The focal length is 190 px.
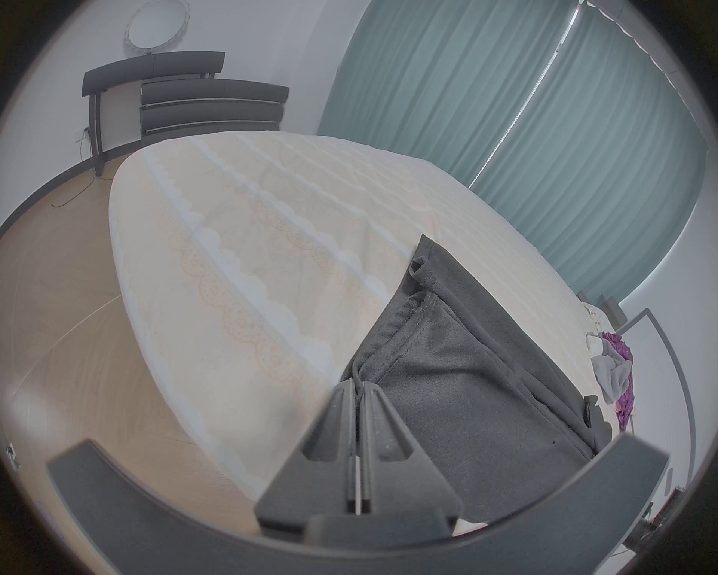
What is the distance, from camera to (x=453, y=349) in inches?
5.31

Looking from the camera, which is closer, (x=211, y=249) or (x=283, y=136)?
(x=211, y=249)

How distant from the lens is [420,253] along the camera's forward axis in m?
0.21

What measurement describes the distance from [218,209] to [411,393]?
0.21 meters

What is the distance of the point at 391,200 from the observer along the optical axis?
298 millimetres

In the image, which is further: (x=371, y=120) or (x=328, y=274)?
(x=371, y=120)

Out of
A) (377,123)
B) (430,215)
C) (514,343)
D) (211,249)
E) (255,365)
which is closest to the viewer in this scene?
(255,365)

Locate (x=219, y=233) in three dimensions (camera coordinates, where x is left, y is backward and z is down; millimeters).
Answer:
(108, -127, -42)

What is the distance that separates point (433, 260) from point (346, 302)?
11.8 centimetres

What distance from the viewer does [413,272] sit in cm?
17.3

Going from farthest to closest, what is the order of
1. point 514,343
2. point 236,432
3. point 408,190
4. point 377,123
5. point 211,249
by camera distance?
point 377,123, point 408,190, point 514,343, point 211,249, point 236,432

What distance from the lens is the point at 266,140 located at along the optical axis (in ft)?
0.95

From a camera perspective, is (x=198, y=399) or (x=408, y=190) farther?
(x=408, y=190)

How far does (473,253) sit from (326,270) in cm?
27.8

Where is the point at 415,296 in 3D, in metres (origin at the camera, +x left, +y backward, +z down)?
(-0.046, -0.155, 0.007)

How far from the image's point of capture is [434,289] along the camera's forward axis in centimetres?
16.1

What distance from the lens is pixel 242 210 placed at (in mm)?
152

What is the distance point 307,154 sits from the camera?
12.30 inches

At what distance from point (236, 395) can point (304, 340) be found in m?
0.05

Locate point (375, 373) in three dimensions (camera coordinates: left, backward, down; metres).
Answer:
(-0.009, -0.104, 0.049)

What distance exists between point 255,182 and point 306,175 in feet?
0.28

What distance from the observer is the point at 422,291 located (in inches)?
6.35

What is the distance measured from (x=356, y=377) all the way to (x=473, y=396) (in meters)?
0.10
